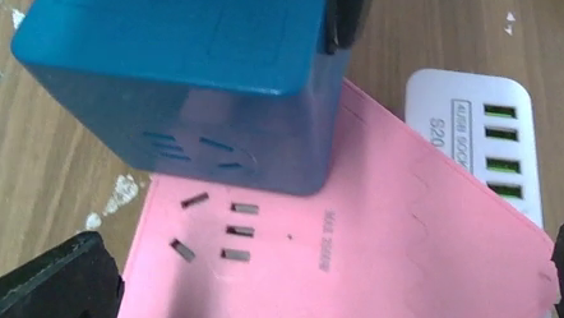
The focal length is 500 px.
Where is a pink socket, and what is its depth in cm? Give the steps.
Pixel: (370, 291)
Endpoints: (134, 236), (548, 236)
Span in pixels = 548 - 134 = 414 px
Physical span ≈ 11.0 cm
Distance = focal length · physical span / span in pixels = 500 · 11.0 / 414 = 13.3 cm
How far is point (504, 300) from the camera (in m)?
0.124
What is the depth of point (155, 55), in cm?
9.1
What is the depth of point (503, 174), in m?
0.176
